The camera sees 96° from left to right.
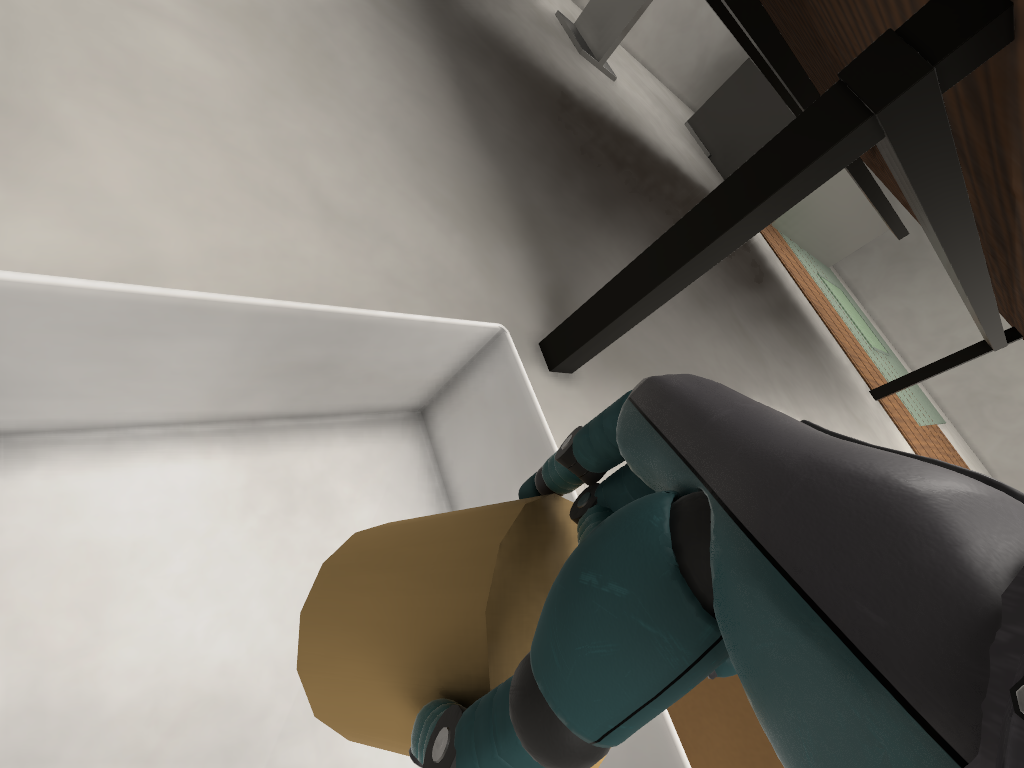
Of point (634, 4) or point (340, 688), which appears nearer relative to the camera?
point (340, 688)

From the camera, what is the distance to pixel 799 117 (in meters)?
0.606

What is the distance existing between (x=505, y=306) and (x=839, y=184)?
14.170ft

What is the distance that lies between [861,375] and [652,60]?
350.8 centimetres

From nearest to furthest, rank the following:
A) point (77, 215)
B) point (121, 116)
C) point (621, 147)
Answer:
point (77, 215)
point (121, 116)
point (621, 147)

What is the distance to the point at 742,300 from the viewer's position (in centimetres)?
217.1

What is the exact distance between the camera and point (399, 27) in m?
1.348

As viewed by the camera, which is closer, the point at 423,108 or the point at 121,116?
the point at 121,116

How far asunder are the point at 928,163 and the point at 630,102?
9.267 ft

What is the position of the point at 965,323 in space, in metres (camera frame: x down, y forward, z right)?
(-0.653, 4.951, 4.898)

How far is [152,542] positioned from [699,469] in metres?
0.500

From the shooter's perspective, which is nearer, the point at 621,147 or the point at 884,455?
the point at 884,455

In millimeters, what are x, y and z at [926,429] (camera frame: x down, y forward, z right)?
(353, 3557, 3217)

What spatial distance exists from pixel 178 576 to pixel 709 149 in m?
4.629

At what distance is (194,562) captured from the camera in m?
0.422

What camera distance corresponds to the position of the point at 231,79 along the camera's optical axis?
794mm

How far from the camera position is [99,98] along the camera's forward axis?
0.617 m

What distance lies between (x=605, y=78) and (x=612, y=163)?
135.4cm

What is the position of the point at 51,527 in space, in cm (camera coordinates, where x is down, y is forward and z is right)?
(11.8, 37.7, -37.8)

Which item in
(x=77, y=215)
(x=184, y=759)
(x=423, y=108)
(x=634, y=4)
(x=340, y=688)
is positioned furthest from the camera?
(x=634, y=4)

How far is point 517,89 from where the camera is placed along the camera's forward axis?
1725mm

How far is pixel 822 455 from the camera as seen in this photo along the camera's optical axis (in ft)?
0.217

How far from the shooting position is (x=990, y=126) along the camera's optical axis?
753 millimetres
